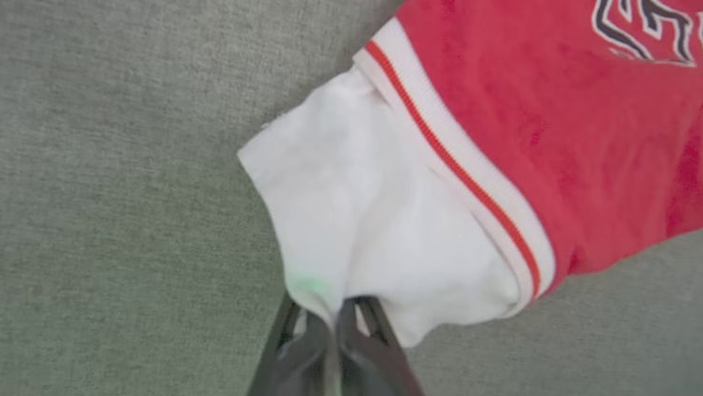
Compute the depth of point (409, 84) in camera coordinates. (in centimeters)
Depth: 13.5 centimeters.
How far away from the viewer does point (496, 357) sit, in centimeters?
18.0 centimeters or so.
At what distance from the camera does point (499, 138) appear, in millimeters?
I'd say 142 millimeters.
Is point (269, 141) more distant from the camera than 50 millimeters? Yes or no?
Yes
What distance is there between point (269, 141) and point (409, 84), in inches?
Just about 1.7 inches.
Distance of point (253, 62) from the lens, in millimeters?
It's about 145 millimeters away.
